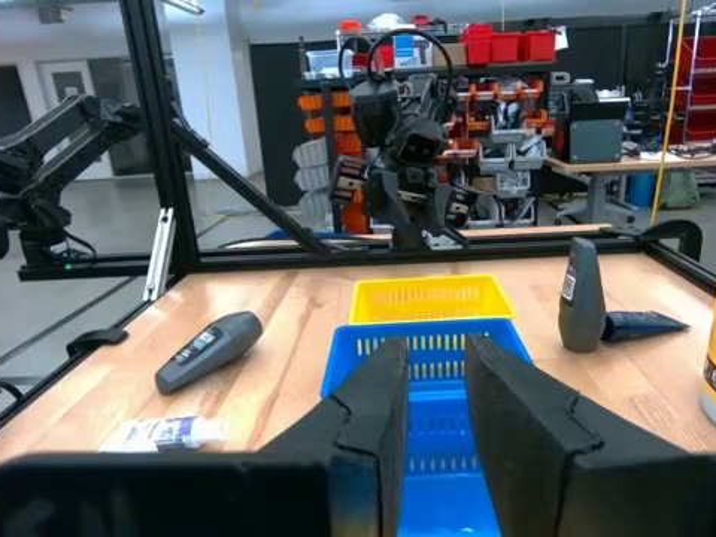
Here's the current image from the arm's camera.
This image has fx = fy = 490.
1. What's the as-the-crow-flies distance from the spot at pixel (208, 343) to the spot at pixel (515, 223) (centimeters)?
The distance is about 214.4 centimeters.
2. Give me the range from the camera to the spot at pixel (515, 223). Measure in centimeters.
About 237.8 centimeters from the camera.
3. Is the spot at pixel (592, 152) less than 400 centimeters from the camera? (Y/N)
Y
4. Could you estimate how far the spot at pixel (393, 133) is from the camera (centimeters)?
That's 57.2 centimeters.
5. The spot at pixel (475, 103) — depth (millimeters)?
I'd say 2226 millimeters.
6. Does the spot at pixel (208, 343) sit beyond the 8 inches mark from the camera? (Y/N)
Y
